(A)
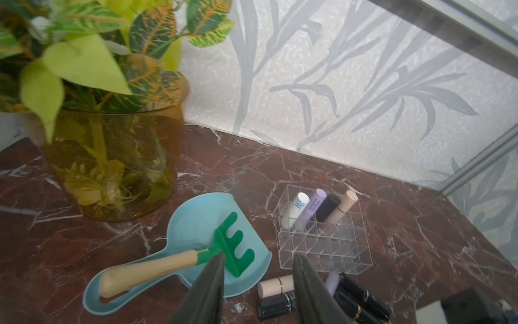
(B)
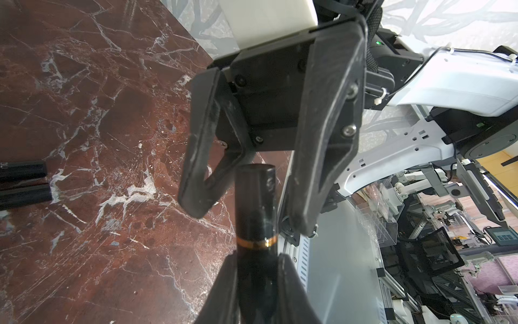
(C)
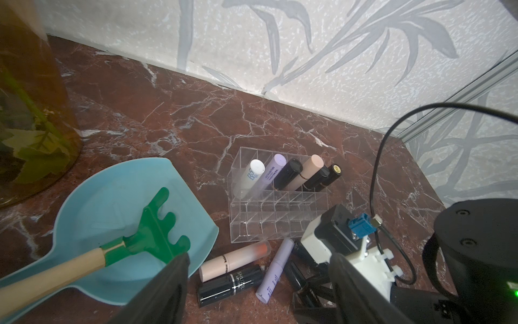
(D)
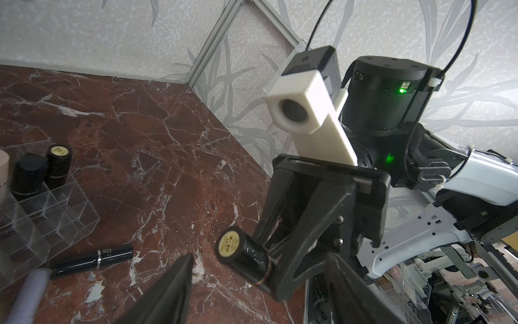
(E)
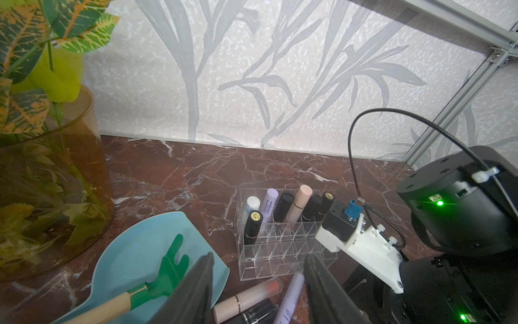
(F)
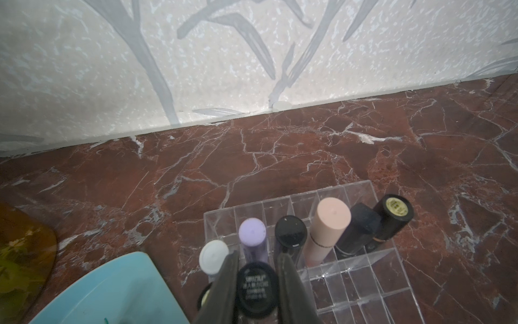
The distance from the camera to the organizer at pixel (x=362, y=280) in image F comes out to 17.0 cm.
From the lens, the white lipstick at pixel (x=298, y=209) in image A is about 27.5 cm away.
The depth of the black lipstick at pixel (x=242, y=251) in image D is 9.0 cm.
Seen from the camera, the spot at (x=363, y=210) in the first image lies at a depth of 44.0 cm.
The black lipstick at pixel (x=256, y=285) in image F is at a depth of 7.6 cm.
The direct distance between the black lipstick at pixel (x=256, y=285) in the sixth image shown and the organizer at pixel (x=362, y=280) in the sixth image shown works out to 14.7 cm.
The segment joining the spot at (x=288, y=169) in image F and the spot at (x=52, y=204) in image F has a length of 33.0 cm.
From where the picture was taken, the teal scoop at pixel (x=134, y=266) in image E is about 23.3 cm away.
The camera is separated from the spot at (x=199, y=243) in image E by 27.6 cm.
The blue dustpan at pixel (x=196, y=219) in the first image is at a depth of 28.5 cm.
